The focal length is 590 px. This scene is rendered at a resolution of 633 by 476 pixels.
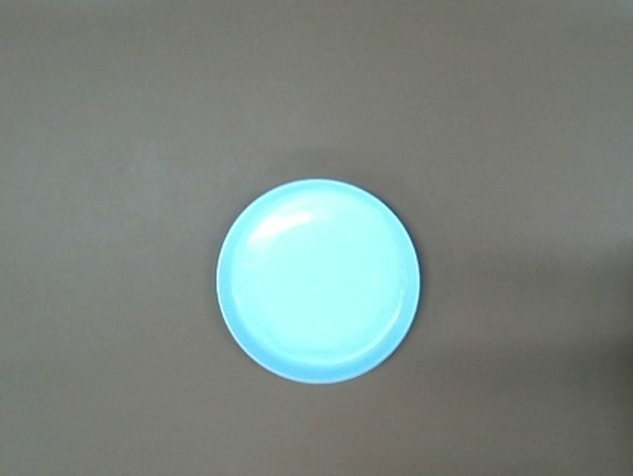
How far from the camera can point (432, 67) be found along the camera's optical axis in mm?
541

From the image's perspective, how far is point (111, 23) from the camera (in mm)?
571

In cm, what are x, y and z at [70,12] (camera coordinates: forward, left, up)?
(57.5, 22.3, 20.3)

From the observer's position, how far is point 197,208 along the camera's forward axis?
56.4 centimetres

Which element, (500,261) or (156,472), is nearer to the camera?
(500,261)

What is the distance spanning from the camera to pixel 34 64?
57.9 centimetres

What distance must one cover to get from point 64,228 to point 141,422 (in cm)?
19.9

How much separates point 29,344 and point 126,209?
0.536ft

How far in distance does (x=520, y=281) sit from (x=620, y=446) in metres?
0.19

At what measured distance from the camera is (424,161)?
542 mm

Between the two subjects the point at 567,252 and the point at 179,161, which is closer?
the point at 567,252

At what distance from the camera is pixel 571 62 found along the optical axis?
0.53 metres

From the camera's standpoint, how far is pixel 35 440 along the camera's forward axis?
0.58 metres

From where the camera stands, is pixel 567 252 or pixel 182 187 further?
pixel 182 187

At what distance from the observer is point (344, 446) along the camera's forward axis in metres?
0.55

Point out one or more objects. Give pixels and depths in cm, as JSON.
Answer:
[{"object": "blue plate", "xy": [318, 281], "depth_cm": 54.8}]

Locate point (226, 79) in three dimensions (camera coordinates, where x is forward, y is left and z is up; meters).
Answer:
(0.561, 0.081, 0.143)

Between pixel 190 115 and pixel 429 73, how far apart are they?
0.22m
